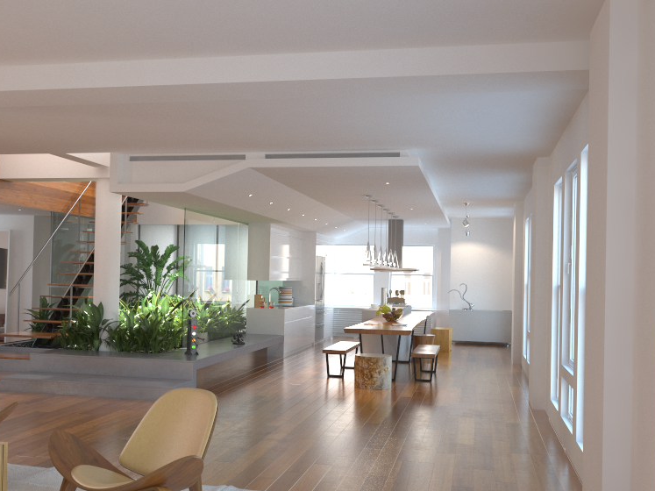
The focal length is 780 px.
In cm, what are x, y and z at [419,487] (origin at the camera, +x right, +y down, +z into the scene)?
(60, 159, 509)

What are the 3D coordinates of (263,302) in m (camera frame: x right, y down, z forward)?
(-1.11, 0.98, 13.45)

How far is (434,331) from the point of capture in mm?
14742

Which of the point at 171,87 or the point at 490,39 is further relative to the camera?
the point at 171,87

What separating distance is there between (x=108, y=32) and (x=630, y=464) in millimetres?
3692

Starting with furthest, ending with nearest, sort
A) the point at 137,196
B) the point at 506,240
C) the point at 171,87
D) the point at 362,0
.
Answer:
the point at 506,240 → the point at 137,196 → the point at 171,87 → the point at 362,0

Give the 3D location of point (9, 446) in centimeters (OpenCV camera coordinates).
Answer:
(-247, 156, 591)

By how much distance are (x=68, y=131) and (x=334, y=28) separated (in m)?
3.79

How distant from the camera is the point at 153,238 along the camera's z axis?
14341 millimetres

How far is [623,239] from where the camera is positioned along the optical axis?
379 centimetres

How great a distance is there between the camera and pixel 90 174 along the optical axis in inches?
389

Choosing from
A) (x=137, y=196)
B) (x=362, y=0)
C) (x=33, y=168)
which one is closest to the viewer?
(x=362, y=0)

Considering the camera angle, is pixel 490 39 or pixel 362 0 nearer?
pixel 362 0

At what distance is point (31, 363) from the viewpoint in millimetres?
9250

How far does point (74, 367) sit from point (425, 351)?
4620 millimetres

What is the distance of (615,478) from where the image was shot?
12.3 feet

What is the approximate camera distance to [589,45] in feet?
15.3

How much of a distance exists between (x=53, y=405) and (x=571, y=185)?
17.9 feet

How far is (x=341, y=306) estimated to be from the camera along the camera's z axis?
59.7ft

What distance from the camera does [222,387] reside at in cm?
940

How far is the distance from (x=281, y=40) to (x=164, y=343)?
20.2ft

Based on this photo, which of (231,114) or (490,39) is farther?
(231,114)

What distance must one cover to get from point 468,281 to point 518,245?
4.04 metres
